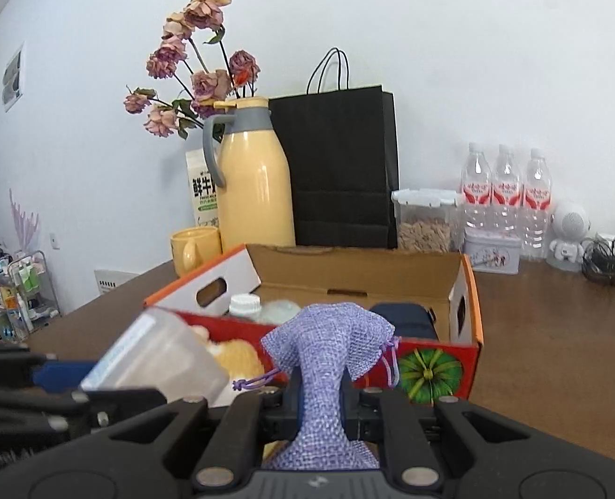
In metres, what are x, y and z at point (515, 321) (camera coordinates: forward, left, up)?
(0.386, -0.268, -0.086)

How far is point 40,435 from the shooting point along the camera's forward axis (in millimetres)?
70

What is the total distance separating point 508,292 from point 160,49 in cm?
75.0

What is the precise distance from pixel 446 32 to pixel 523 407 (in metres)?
0.69

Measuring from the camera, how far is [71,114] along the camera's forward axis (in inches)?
44.74

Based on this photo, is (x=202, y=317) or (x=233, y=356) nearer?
(x=233, y=356)

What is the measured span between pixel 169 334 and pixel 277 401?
0.09m

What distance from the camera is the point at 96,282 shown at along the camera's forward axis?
4.364ft

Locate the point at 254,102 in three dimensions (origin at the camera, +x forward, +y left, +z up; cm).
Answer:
(57.3, 9.4, 26.0)

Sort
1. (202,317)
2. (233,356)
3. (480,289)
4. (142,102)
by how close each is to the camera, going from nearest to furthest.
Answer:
(233,356), (202,317), (480,289), (142,102)

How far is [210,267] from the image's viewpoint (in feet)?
1.49

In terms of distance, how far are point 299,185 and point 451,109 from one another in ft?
1.16

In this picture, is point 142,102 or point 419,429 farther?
point 142,102

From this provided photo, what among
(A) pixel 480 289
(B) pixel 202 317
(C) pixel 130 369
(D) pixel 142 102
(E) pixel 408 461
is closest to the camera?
(E) pixel 408 461

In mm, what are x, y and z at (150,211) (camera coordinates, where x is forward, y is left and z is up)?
(1057, 508, 133)

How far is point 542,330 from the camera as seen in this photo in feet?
1.17

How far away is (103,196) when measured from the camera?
3.777ft

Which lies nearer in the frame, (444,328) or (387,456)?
(387,456)

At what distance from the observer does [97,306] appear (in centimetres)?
52.9

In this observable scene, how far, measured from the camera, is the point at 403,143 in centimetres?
69.5

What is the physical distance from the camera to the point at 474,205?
61.5 centimetres

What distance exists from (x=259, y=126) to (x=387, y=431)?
0.58 meters

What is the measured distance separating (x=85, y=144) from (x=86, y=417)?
140.1 cm
